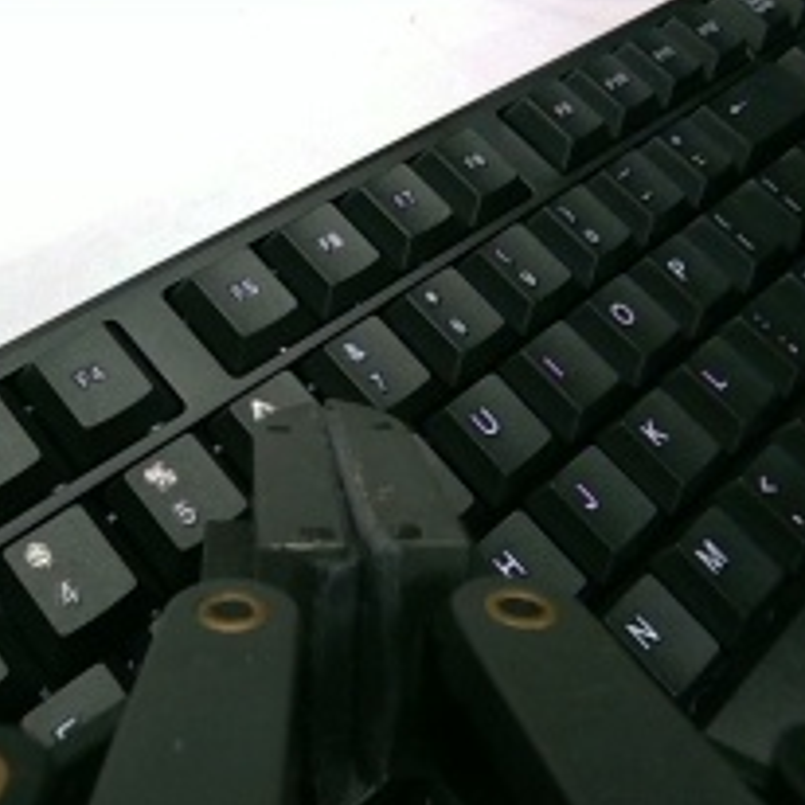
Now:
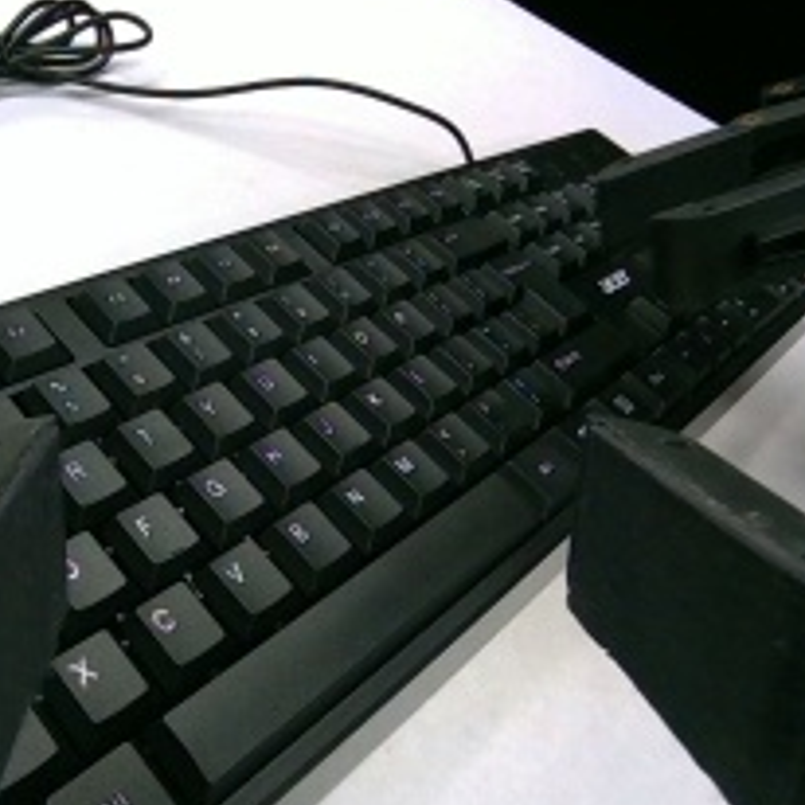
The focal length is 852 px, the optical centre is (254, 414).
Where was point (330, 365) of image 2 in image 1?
[580, 374]
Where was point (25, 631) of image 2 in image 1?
on the gripper
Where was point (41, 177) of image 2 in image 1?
[112, 46]
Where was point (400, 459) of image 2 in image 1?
[704, 546]
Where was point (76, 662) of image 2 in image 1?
out of view
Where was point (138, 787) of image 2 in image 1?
out of view
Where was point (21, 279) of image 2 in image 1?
[94, 229]
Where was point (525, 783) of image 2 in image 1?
out of view
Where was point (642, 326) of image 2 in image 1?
out of view
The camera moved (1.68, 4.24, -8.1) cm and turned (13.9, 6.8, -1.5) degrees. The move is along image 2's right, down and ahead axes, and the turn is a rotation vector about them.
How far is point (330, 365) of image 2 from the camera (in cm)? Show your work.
Match in image 1: (580, 374)
Lens distortion: small
Corrected for the turn = (580, 374) rotated by (-13.9, -6.8, 1.5) degrees = (471, 588)
Disparity in y = 588 - 365 = 223 px
Pixels from centre = 588 - 414 = 174 px
Depth = (focal length * move down - pixels from centre * move ahead) / disparity = (852 * 4.24 - 174 * (-8.1)) / 223 = (3612.48 - (-1409.4)) / 223 = 5021.88 / 223 = 22.5 cm
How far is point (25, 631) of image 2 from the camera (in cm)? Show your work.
Match in image 1: it moves with the camera, so can't triangulate
Depth ~ 9.2 cm
